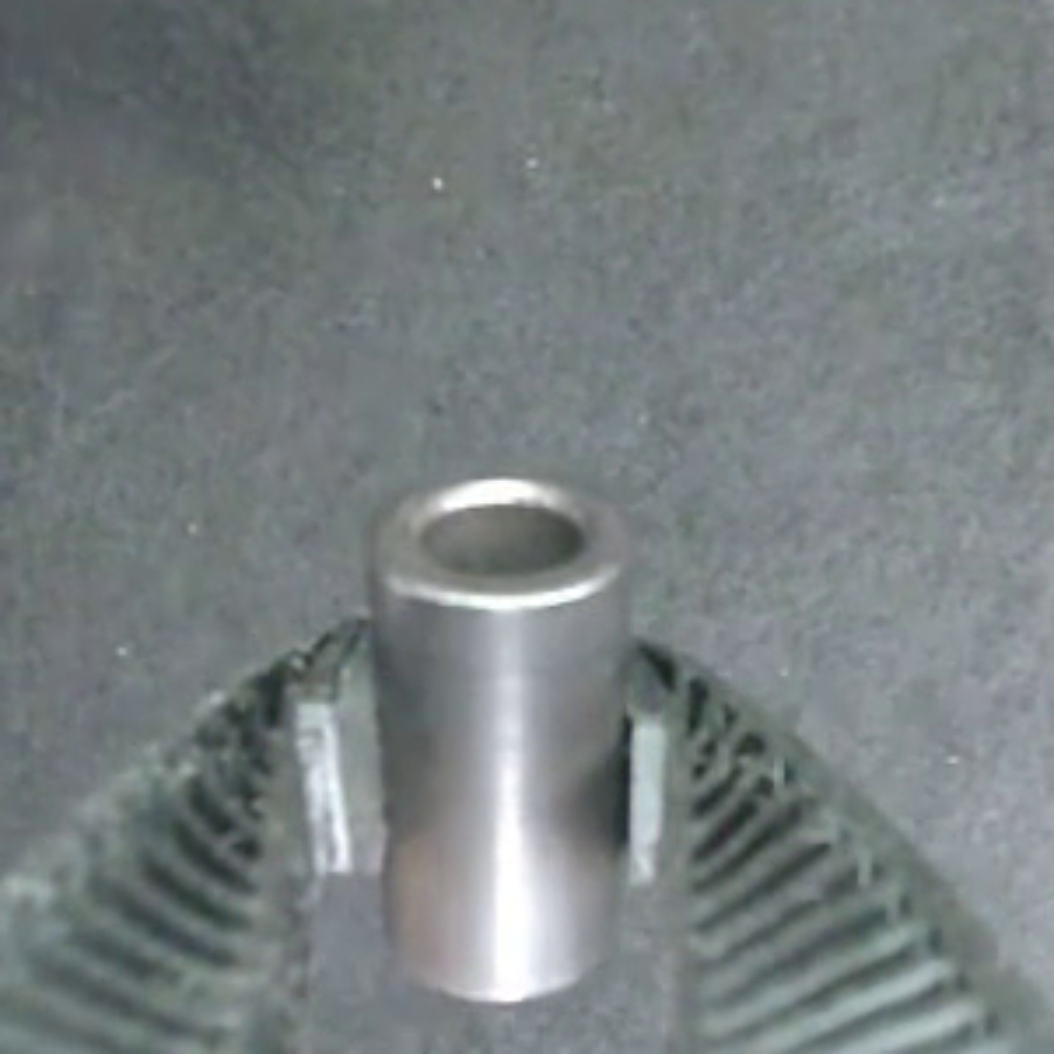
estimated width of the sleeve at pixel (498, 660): 1.8 centimetres
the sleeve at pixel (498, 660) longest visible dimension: 4.1 centimetres
